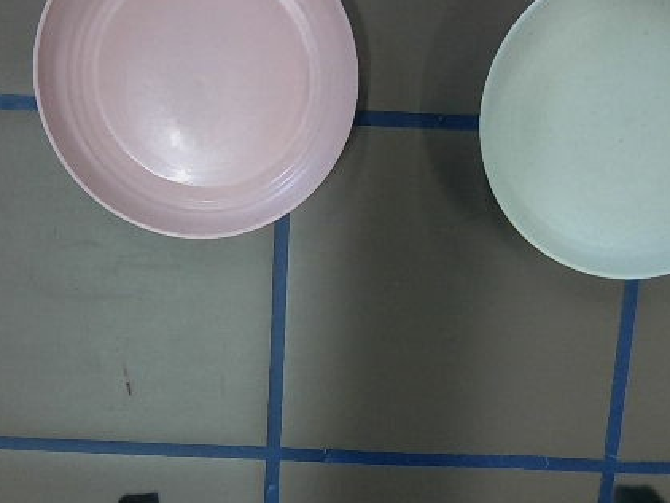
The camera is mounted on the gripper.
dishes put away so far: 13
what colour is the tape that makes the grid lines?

the tape is blue.

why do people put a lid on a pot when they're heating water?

a lid keeps the heat in, so the water boils sooner.

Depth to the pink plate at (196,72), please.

Its depth is about 472 millimeters.

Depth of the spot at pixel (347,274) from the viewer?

It's about 504 millimeters away.

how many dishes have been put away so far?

13 dishes have been put away so far.

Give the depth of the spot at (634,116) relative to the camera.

Close to 478 millimeters.

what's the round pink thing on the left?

it's a pink plate.

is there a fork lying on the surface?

no, there's no fork in view.

